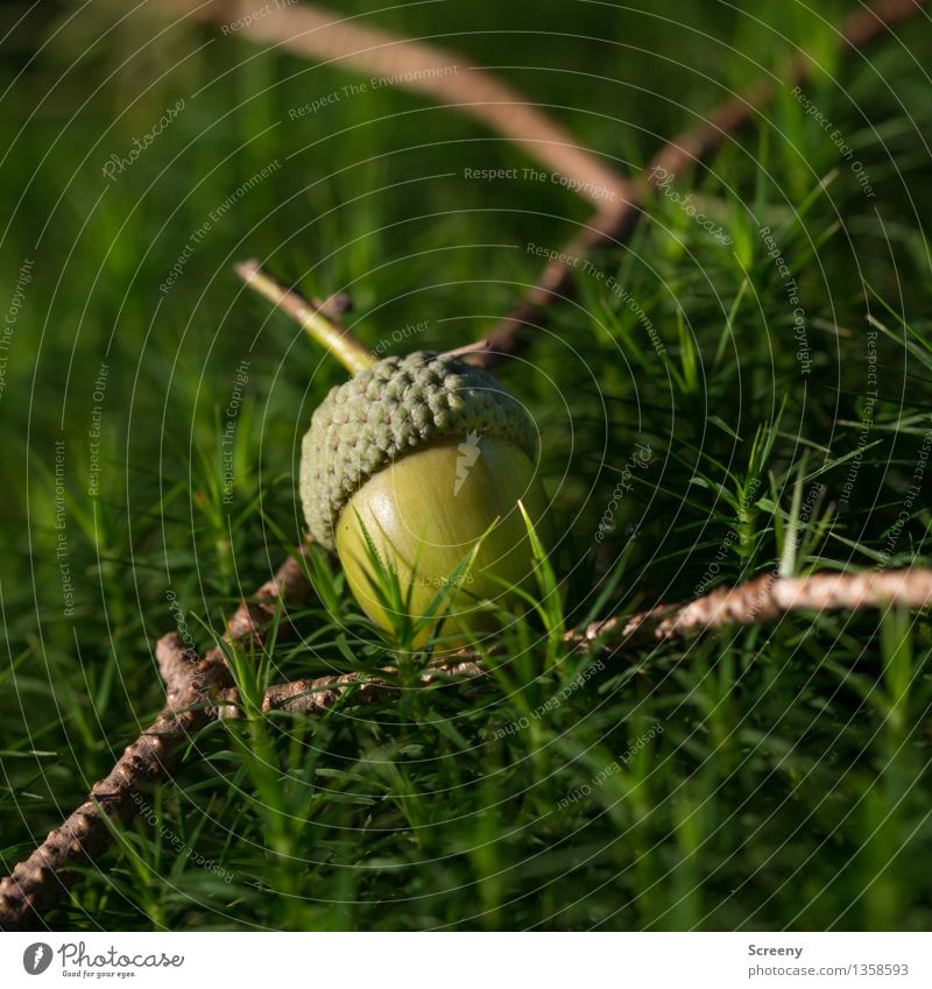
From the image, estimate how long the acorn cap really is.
around 16 millimetres
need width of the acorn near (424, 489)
It's about 18 millimetres across.
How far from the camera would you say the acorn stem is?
I'd estimate 130 millimetres.
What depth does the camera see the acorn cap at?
Estimated at 115 millimetres.
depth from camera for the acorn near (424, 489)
Roughly 115 millimetres from the viewpoint.
